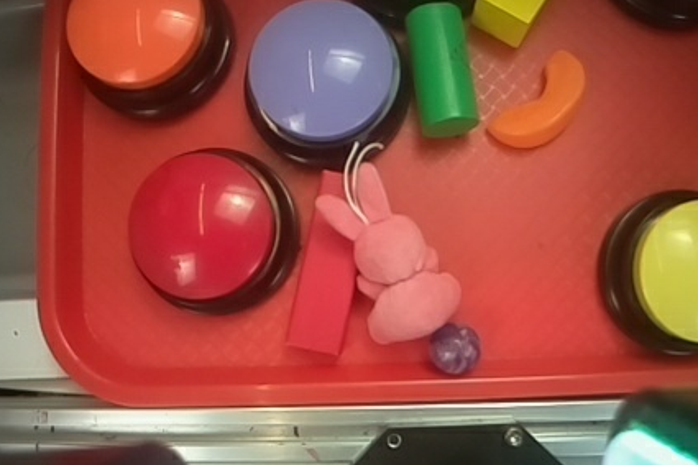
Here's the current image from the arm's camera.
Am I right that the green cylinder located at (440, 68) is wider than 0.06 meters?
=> no
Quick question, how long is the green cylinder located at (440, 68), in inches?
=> 2.6 inches
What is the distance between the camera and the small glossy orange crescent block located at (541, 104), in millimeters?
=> 282 millimeters
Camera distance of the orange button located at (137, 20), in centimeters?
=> 26.7 centimeters
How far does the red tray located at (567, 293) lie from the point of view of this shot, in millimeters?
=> 290 millimeters
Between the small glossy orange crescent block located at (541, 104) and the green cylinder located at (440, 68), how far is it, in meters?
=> 0.057 meters
